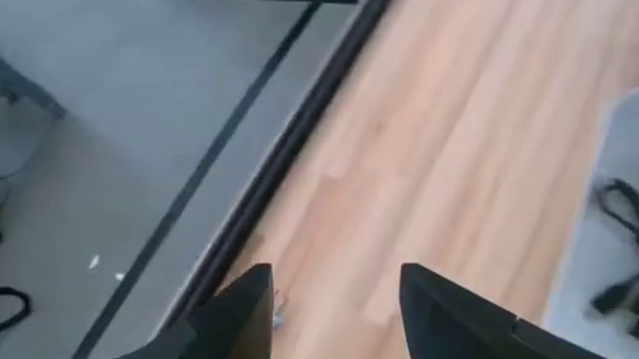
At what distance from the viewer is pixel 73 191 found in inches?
77.79

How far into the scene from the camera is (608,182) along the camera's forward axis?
31.5 centimetres

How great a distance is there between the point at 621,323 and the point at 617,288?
22 millimetres

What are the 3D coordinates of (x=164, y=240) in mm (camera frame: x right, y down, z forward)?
(-578, 226, 1624)

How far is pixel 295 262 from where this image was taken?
38.5 cm

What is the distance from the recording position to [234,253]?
40.9cm

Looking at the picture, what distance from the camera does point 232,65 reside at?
202.8cm

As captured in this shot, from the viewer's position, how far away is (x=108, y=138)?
2099 mm

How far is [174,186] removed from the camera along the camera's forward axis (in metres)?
1.755

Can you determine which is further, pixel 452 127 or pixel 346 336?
pixel 452 127

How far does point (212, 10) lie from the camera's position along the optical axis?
2.336m

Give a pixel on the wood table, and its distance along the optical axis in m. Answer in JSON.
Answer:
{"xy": [460, 164], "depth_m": 0.378}

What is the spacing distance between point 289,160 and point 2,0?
170.09 inches

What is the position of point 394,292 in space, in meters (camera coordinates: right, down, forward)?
(0.057, 0.087, 0.339)

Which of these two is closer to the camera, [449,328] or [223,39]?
[449,328]

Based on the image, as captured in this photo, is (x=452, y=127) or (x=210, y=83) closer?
(x=452, y=127)

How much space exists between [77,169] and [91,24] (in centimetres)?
123.1

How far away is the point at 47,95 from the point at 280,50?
4.539 ft
